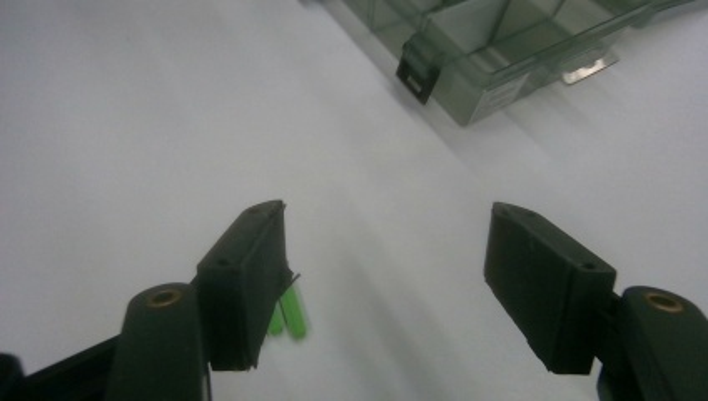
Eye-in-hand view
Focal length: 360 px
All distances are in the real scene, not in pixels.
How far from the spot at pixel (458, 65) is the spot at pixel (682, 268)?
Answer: Estimated: 14.8 cm.
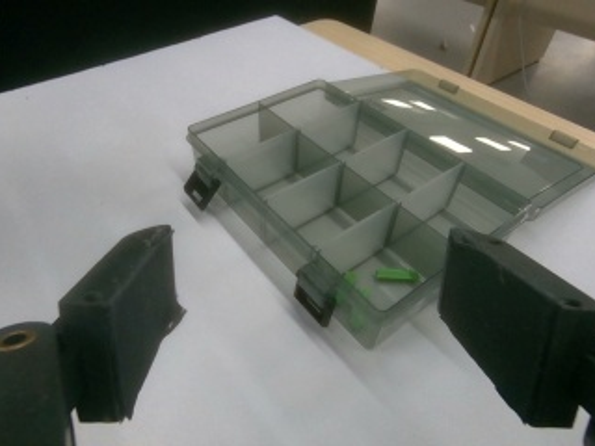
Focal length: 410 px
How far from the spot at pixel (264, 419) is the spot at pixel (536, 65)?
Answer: Estimated: 221.3 cm.
